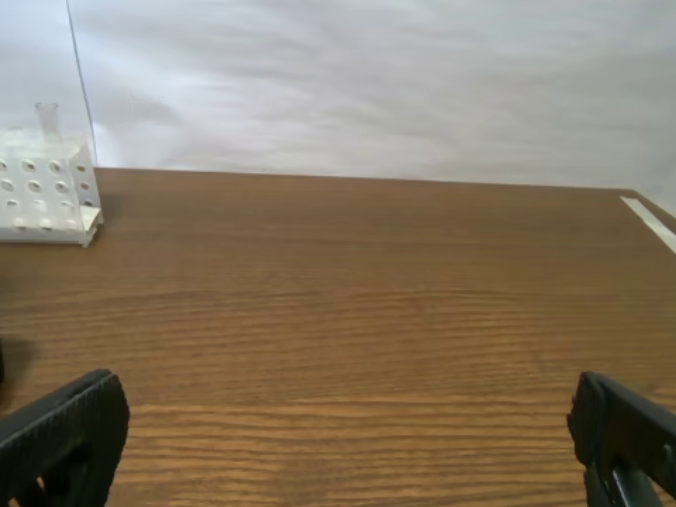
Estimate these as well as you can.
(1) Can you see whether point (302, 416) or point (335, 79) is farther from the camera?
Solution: point (335, 79)
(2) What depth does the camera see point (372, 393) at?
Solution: 323 mm
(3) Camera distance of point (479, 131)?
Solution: 628 mm
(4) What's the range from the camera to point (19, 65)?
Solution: 521 mm
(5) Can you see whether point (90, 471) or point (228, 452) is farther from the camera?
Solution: point (228, 452)
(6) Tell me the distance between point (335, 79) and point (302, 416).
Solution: 418 mm
